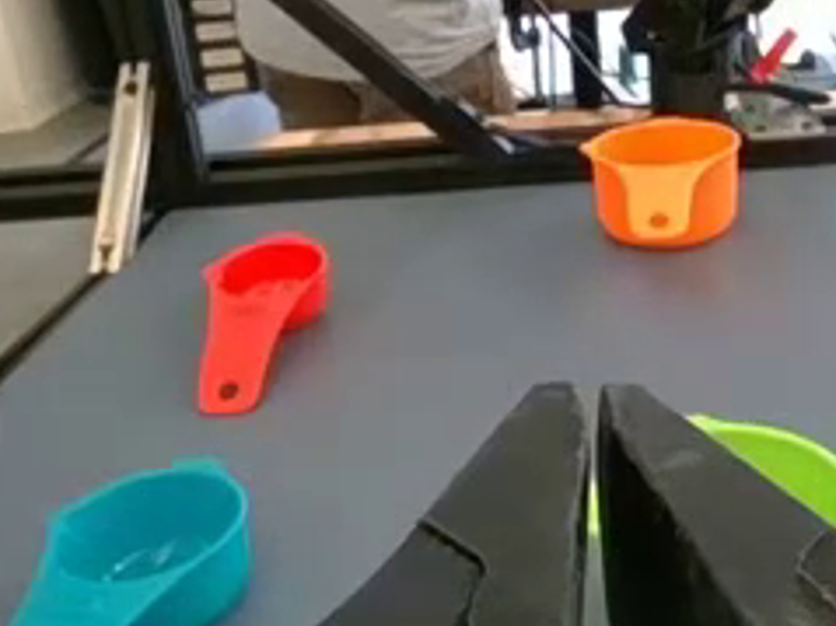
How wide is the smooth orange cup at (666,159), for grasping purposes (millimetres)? 82 mm
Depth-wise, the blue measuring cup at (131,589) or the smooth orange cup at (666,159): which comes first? the blue measuring cup
